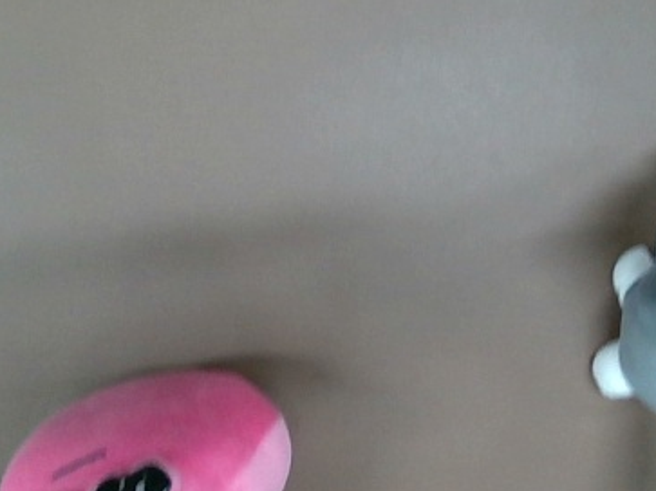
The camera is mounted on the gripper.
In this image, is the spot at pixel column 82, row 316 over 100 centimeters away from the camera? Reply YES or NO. NO
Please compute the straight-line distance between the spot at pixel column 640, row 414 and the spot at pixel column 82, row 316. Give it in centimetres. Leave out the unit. 42.7
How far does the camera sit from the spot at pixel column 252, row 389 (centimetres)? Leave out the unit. 48.1
